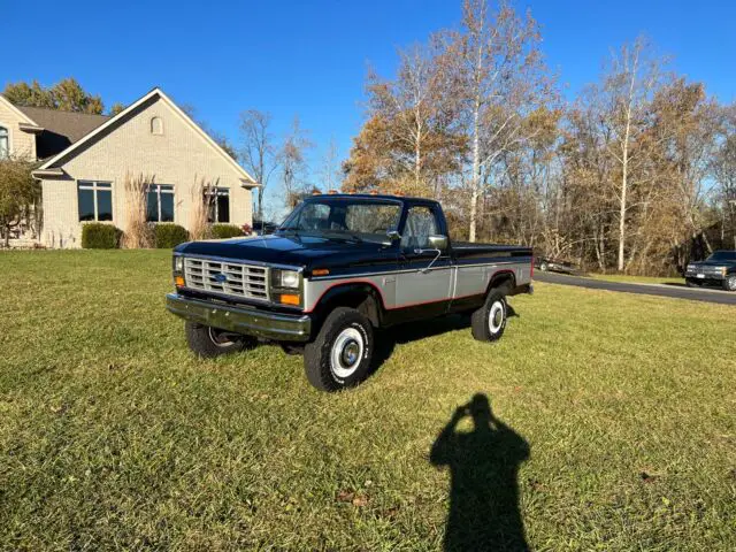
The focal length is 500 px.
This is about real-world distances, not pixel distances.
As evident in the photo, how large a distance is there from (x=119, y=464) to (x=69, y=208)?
70.2 ft

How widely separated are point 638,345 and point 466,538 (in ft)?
18.7

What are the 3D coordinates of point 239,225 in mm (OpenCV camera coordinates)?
(-6502, -2537, 25578)

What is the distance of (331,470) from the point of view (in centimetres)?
333

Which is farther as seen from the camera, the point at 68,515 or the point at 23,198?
the point at 23,198

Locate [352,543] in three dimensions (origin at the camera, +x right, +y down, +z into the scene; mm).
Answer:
(-81, 1397, 2635)

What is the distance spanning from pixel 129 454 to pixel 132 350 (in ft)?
8.75

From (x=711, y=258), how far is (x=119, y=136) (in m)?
26.4

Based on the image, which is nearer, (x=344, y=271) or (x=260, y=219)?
(x=344, y=271)

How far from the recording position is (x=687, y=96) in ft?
109

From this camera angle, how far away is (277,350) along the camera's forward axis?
6.10m

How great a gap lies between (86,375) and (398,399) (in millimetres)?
3005

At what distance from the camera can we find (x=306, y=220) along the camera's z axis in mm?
6035

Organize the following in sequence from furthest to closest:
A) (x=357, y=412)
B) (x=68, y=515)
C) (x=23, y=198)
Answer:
(x=23, y=198), (x=357, y=412), (x=68, y=515)

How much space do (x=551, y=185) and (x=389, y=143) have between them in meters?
15.0

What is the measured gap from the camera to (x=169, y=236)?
2266cm

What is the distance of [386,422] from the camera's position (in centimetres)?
413

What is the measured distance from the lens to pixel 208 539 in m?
2.59

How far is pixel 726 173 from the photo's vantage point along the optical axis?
3647cm

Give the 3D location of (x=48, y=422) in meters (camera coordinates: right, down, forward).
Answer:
(-2.40, 1.10, 3.79)

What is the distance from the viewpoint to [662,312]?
35.8ft

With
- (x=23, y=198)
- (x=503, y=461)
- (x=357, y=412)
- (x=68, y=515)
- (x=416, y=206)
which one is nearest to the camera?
(x=68, y=515)
